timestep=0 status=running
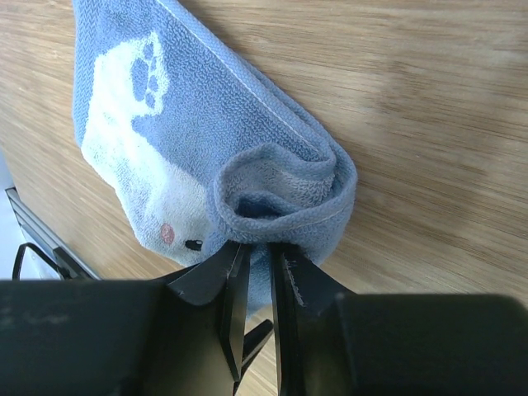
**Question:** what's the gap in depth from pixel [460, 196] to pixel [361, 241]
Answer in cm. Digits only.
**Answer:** 3.0

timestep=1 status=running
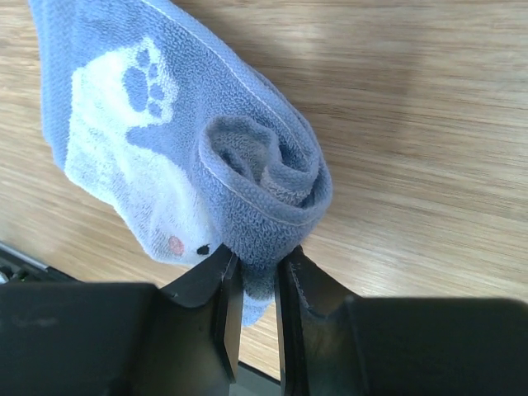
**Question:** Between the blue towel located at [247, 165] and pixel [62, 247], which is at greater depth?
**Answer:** pixel [62, 247]

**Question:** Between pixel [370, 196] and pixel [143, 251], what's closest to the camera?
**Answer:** pixel [370, 196]

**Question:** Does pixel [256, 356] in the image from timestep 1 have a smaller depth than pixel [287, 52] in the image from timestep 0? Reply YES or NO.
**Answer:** NO.

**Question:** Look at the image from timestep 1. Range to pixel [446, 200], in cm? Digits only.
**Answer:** 12.8

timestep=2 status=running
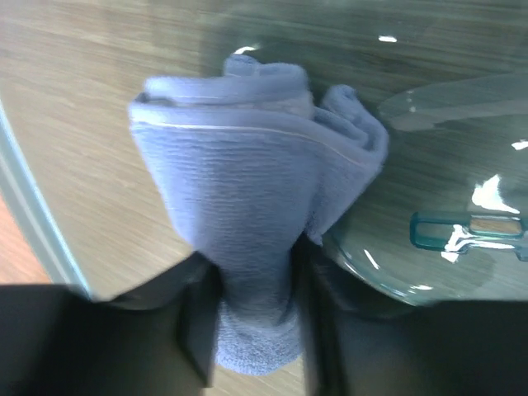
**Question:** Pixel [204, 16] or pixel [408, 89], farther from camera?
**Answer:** pixel [204, 16]

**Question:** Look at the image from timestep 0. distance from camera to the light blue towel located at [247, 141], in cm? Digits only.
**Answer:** 13.3

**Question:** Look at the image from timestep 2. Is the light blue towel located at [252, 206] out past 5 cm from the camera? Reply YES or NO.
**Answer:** YES.

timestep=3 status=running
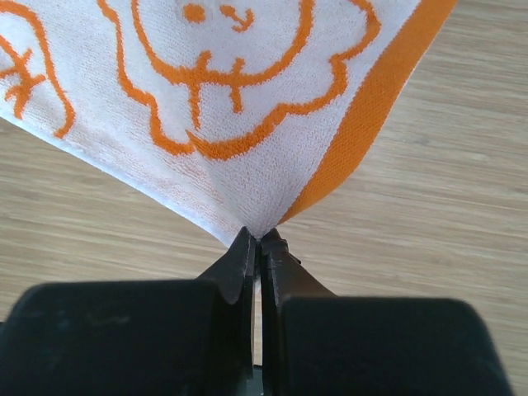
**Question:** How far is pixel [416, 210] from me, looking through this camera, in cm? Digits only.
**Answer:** 23.7

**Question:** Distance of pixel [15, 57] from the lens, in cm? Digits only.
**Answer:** 19.1

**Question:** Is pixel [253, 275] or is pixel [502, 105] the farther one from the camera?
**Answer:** pixel [502, 105]

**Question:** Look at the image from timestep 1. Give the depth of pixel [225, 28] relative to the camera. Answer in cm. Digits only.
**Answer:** 13.3

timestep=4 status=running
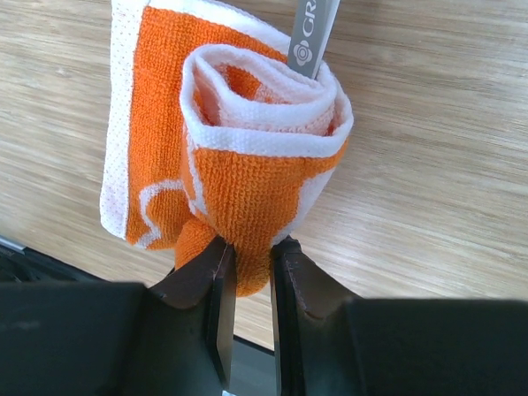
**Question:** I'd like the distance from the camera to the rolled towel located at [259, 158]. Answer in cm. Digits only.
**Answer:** 10.1

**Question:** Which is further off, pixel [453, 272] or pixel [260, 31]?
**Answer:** pixel [453, 272]

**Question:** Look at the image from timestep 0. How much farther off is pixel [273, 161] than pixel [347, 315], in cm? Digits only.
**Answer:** 9.2

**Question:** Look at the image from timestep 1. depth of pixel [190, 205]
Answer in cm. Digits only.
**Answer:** 17.9

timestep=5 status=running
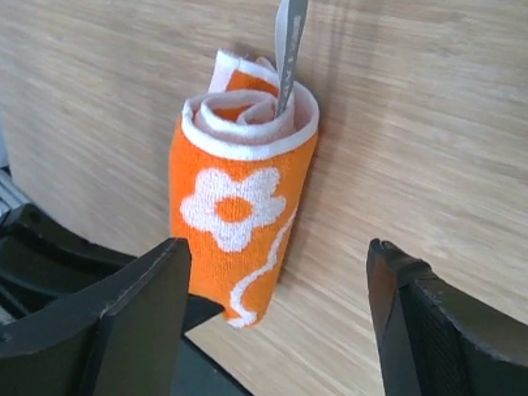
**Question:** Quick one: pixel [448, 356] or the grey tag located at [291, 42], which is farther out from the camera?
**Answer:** grey tag located at [291, 42]

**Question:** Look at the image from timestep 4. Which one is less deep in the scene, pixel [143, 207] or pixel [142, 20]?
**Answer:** pixel [142, 20]

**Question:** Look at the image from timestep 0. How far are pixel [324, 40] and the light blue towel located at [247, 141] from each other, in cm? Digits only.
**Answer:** 4.7

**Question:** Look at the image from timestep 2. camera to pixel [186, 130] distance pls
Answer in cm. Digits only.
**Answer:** 9.2

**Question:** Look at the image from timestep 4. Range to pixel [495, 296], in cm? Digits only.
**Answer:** 16.4

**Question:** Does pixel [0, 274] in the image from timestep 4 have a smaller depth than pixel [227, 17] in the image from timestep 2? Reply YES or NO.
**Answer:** NO.

